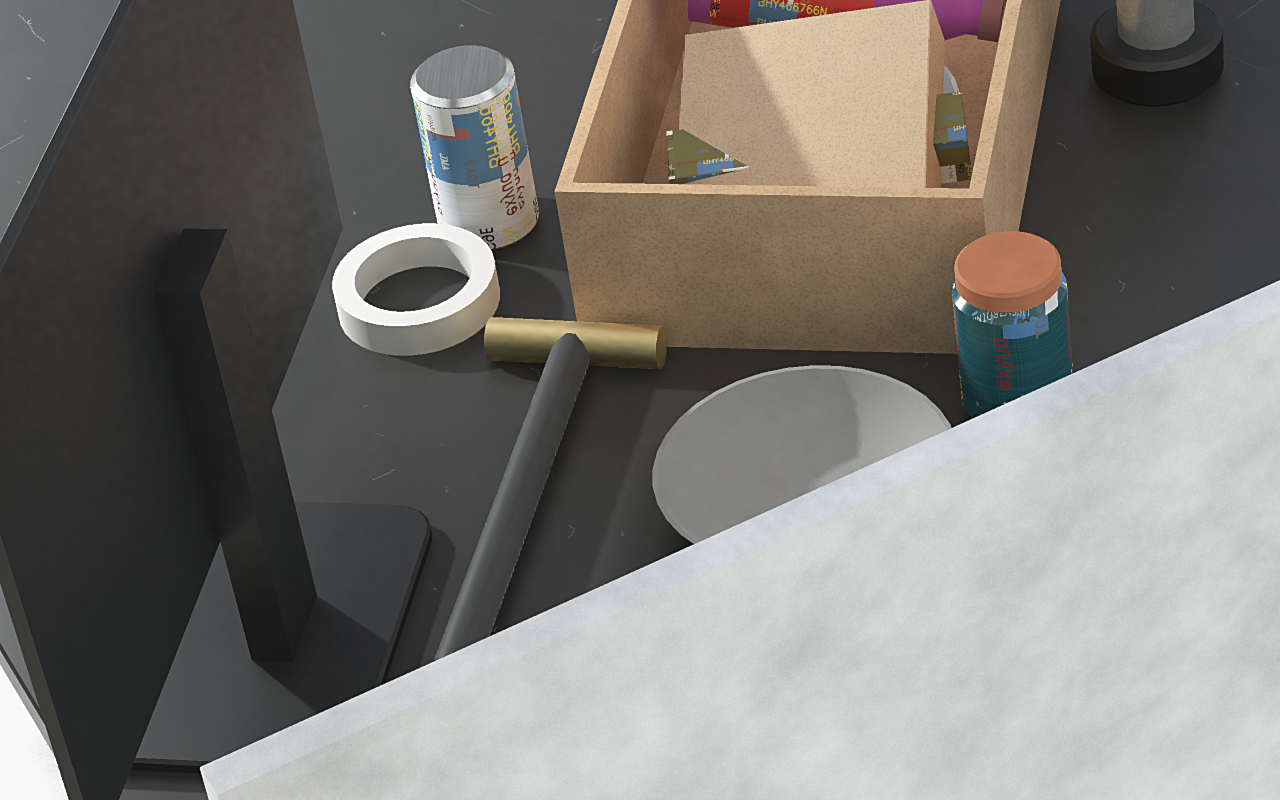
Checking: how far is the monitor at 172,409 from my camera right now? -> Around 2.04m
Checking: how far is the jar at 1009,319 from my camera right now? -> Around 2.20m
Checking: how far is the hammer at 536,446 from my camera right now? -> Around 2.27m
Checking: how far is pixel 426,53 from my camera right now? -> Around 2.64m
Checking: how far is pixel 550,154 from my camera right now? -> Around 2.54m
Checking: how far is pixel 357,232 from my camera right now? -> Around 2.50m
